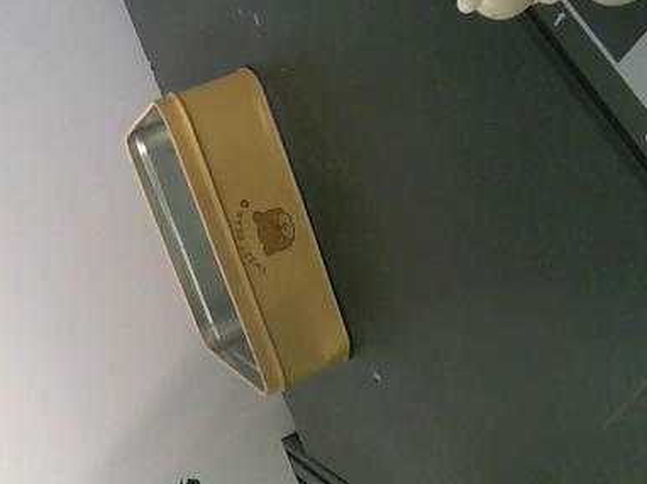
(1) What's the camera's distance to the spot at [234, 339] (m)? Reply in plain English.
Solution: Measured from the camera, the spot at [234, 339] is 0.522 metres away.
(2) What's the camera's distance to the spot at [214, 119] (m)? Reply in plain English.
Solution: Measured from the camera, the spot at [214, 119] is 0.355 metres away.
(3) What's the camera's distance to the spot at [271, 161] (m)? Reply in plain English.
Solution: Measured from the camera, the spot at [271, 161] is 0.368 metres away.
